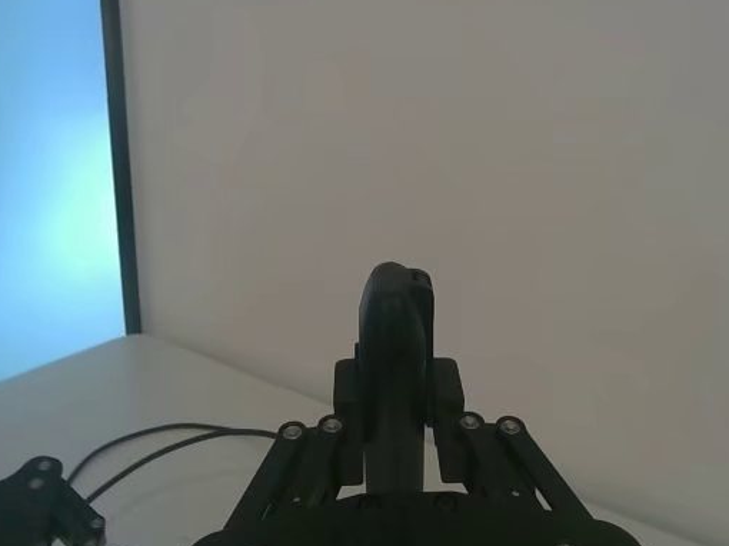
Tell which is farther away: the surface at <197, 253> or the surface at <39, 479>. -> The surface at <197, 253>, it's more distant.
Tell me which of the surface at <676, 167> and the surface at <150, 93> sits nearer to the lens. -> Should be the surface at <676, 167>.
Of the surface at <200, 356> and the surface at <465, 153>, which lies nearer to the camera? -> The surface at <465, 153> is closest.
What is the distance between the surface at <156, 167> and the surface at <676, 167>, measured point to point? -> 58.7 cm or so.
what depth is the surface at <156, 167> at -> Roughly 71.6 cm from the viewpoint.
